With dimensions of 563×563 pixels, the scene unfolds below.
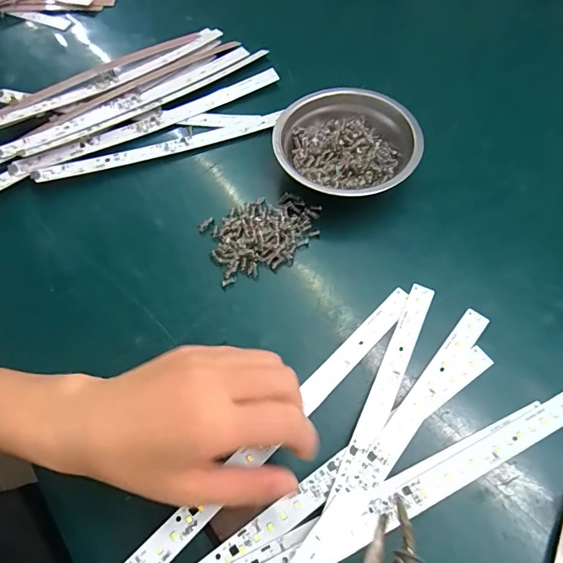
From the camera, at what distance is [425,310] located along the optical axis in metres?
0.329

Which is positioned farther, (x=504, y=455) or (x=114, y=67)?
(x=114, y=67)

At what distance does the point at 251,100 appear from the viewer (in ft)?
1.492

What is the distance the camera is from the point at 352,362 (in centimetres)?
30.8

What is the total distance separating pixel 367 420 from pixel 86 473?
0.172 m

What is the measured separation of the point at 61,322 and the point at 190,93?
27.4 cm

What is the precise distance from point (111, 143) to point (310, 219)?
0.225m

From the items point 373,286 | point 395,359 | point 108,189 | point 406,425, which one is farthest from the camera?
point 108,189

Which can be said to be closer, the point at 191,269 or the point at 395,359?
the point at 395,359

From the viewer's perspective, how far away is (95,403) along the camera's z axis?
22.0cm

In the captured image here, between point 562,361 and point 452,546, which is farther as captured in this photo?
point 562,361

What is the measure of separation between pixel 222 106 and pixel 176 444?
368mm

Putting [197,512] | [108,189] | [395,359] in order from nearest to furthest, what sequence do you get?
[197,512]
[395,359]
[108,189]

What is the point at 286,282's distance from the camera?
347 millimetres

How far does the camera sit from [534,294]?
0.331 m

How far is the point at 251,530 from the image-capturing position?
9.71 inches

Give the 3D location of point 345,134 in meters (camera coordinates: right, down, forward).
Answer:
(0.060, -0.139, 0.392)

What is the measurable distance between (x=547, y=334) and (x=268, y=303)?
21.4 centimetres

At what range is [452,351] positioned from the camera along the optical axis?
12.19 inches

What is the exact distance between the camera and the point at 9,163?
40.5 cm

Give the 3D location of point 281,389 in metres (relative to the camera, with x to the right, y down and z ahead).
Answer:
(0.000, 0.056, 0.216)

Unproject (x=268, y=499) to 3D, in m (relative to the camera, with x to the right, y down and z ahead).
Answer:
(-0.007, 0.113, 0.216)

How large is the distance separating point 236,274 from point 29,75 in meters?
0.393
